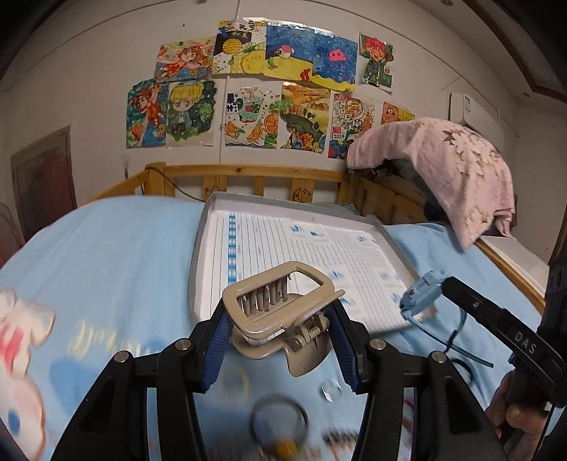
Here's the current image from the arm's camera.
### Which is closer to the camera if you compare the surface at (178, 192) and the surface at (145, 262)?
surface at (145, 262)

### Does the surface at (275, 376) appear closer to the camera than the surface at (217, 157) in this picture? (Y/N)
Y.

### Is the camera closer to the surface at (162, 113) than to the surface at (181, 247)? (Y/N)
N.

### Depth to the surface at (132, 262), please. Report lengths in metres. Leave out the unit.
0.221

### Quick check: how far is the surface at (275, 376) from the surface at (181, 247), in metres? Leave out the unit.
0.193

